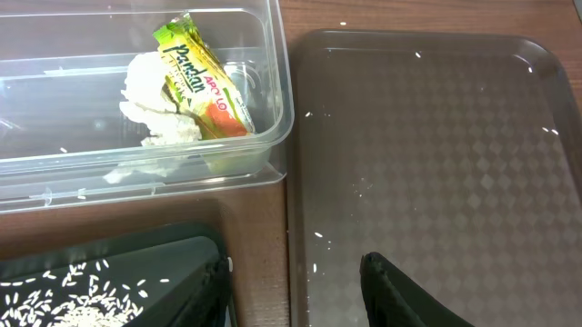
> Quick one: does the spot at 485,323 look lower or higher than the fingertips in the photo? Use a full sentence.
In the photo, the spot at 485,323 appears lower than the fingertips.
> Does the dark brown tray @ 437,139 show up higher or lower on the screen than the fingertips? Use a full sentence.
In the photo, the dark brown tray @ 437,139 appears higher than the fingertips.
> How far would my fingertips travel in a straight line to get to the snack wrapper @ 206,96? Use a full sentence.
The snack wrapper @ 206,96 is located 8.0 in from the end effector's fingertips.
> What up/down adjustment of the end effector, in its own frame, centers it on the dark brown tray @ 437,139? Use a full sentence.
The TCP, moving up or down in the gripper's own frame to center on the dark brown tray @ 437,139, needs to go 1.3 in down.
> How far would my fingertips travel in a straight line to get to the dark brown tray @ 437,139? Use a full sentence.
The dark brown tray @ 437,139 is located 9.8 in from the end effector's fingertips.
